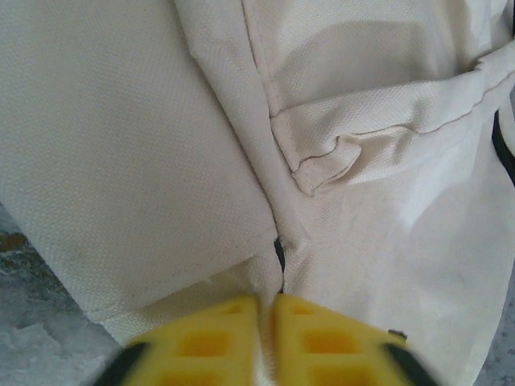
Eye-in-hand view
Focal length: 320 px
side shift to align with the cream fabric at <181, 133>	2.5 cm to the left
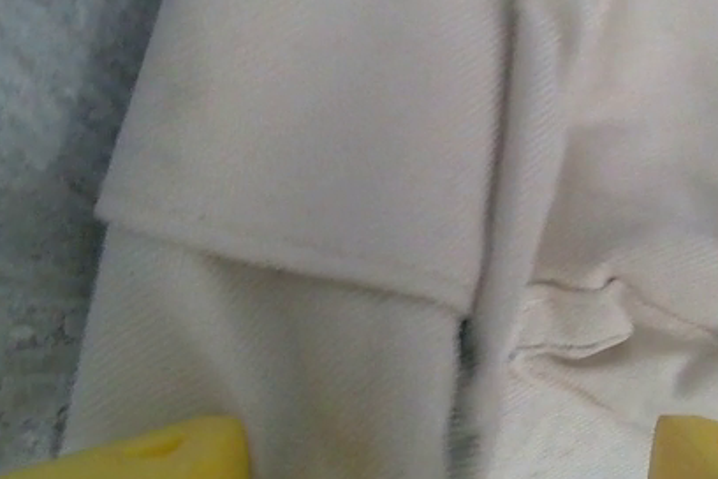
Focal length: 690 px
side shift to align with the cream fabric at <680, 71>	4.7 cm to the right
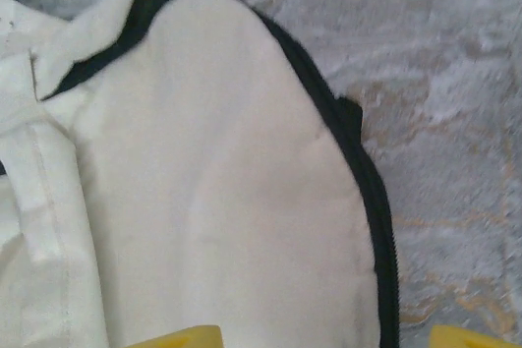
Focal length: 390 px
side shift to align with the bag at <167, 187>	8.4 cm to the left
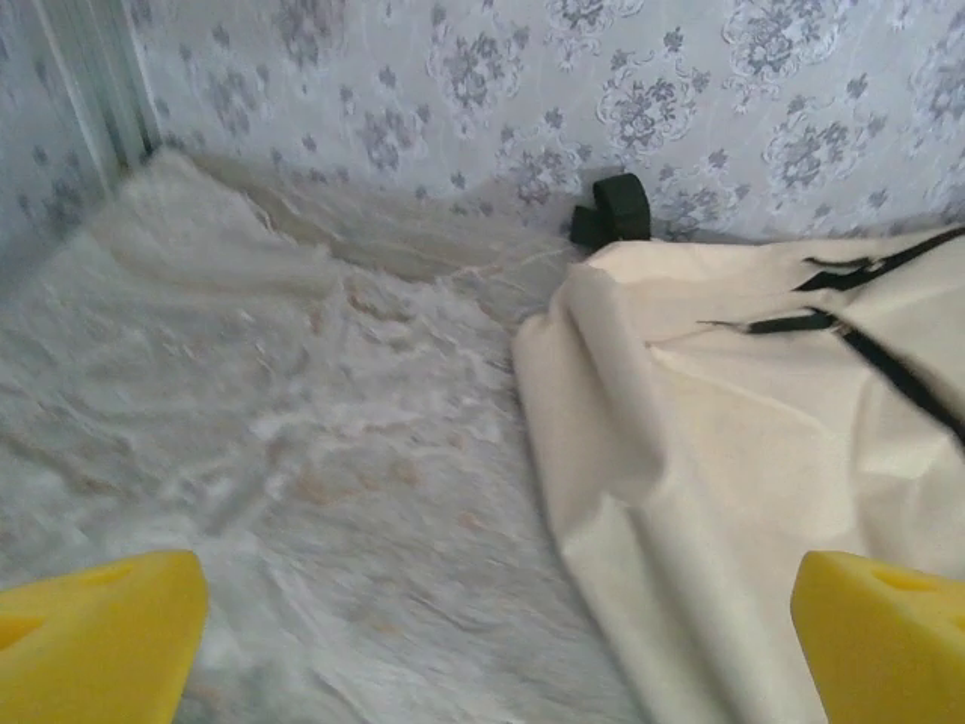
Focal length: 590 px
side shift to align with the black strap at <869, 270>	25.9 cm to the right
